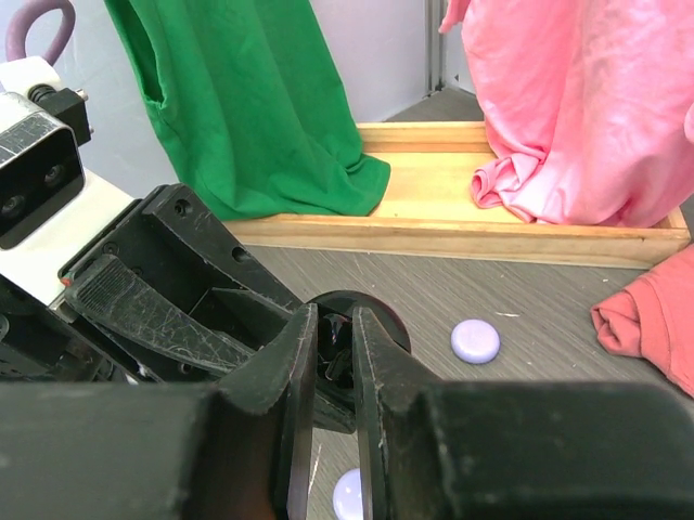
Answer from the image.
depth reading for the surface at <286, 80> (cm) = 55.7
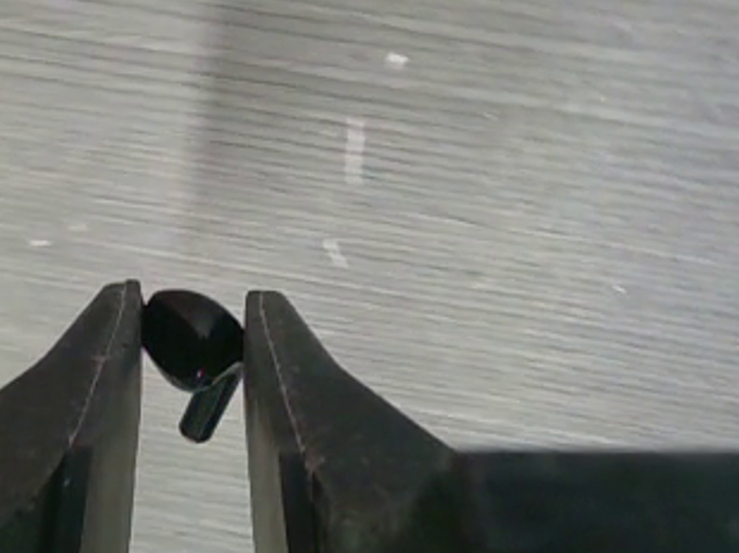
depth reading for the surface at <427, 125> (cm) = 23.2
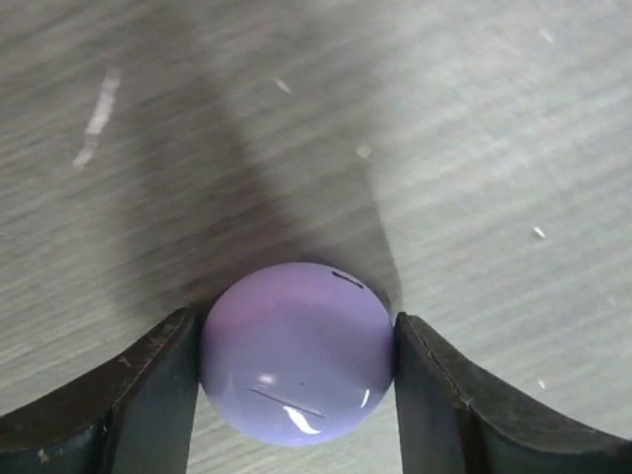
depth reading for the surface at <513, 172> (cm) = 14.3
